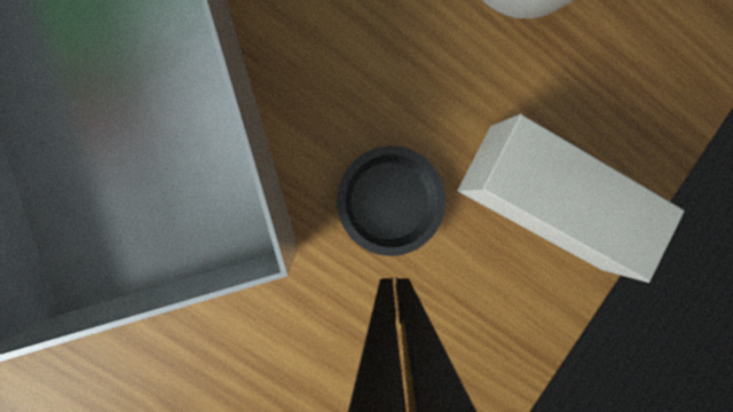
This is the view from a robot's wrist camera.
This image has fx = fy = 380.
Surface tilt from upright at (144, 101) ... 90°
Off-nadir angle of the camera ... 7°
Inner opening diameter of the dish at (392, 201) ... 5.4 centimeters
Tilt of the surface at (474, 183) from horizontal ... 90°
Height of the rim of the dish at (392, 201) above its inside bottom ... 0.7 centimeters
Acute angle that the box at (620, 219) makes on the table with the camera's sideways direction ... 28°
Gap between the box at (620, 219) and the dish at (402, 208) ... 1.1 centimeters
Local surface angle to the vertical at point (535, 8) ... 6°
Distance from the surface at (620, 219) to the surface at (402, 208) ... 11.7 centimeters
